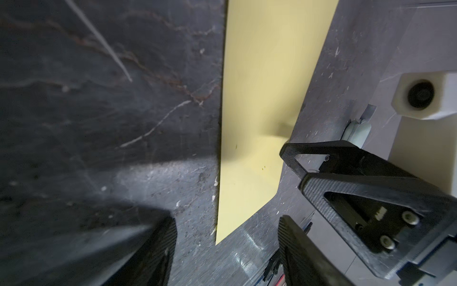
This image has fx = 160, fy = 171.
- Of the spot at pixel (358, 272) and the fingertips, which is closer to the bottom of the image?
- the spot at pixel (358, 272)
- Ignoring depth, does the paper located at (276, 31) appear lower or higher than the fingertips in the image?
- higher
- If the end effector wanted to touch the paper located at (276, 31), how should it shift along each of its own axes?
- 3.0 cm right, then 9.7 cm up, then 4.8 cm forward
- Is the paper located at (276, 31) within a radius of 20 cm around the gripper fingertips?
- yep
